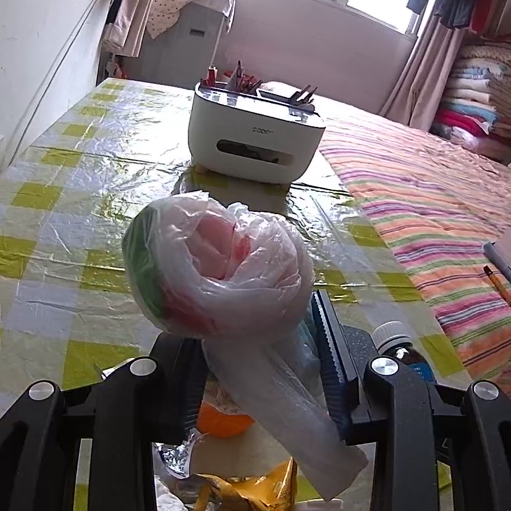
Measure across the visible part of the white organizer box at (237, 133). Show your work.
Physical size ≈ 19.1 cm
Edges: (189, 121), (315, 154)
Size in pixels = √((315 - 189)² + (154 - 121)²) = 130 px
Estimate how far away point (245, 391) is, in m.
0.09
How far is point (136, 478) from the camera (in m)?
0.04
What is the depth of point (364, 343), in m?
0.09
